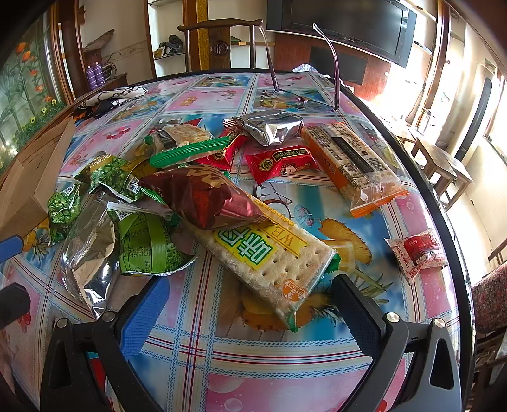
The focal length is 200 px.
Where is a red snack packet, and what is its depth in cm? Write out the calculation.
Pixel: (268, 165)
Opposite edges: (278, 148), (284, 174)
Apparent size = sqrt((284 - 278)^2 + (174 - 148)^2) = 27 px
True size ≈ 2.4 cm
Distance = focal length * true size / apparent size = 200 * 2.4 / 27 = 17.8 cm
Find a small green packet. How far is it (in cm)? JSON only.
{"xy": [148, 251], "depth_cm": 10.1}
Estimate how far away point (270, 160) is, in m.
0.165
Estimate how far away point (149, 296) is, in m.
0.082
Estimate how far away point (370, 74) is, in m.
1.101
